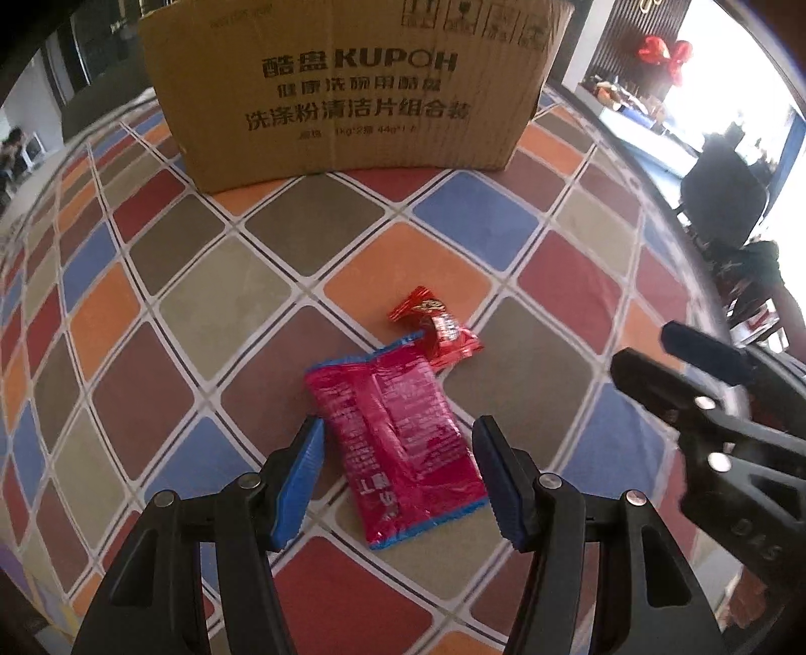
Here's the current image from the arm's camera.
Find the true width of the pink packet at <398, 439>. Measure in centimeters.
I'd estimate 4.6 cm.
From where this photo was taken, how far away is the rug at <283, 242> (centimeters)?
It's about 16.3 cm away.
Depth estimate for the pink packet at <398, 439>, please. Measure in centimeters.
The camera is 11.4 cm from the pink packet at <398, 439>.
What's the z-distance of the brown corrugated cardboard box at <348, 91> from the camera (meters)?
Maybe 0.127 m.
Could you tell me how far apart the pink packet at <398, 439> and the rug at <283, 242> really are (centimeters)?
12.5 cm
